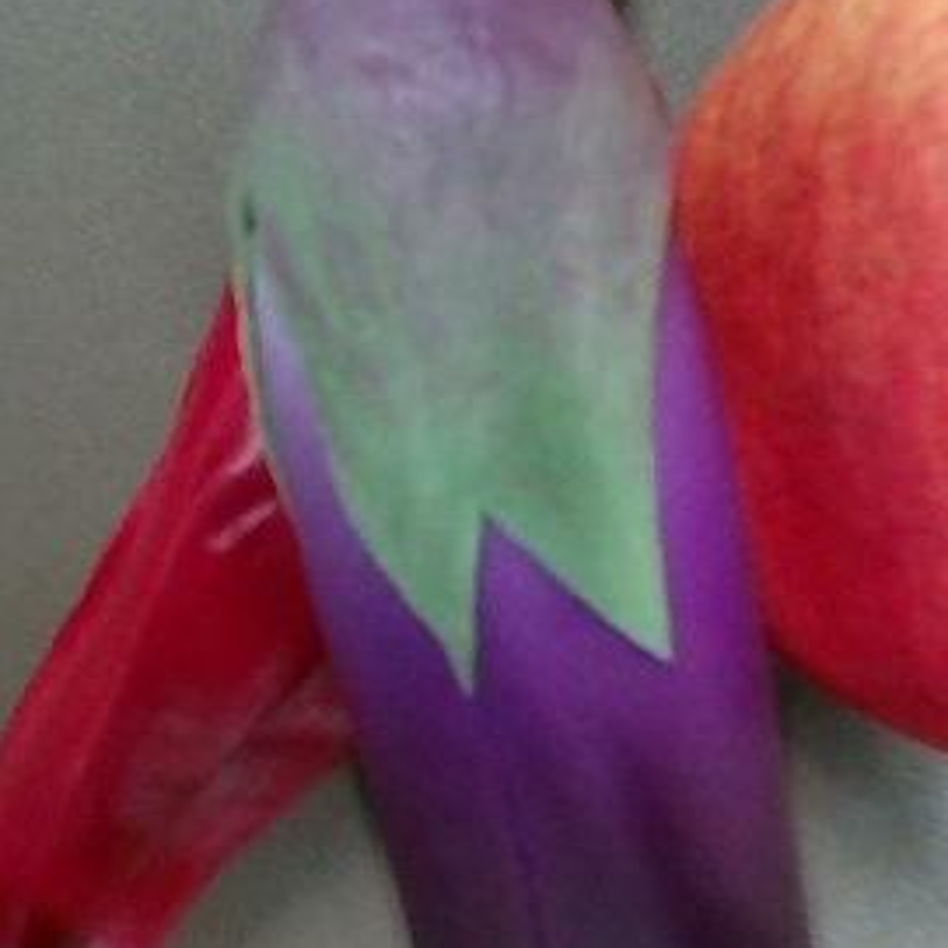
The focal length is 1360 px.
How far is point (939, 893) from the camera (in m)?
0.165
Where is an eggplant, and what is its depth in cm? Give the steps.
Position in the image: (557, 858)
Endpoints: (311, 587), (737, 506)
Size in the image = √((737 − 311)² + (587 − 506)²) = 434 px
True size ≈ 3.2 cm
Distance = focal length × true size ÷ size in the image = 1360 × 3.2 ÷ 434 = 10.0 cm
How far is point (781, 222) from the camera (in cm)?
10.0
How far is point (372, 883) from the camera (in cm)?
16.8
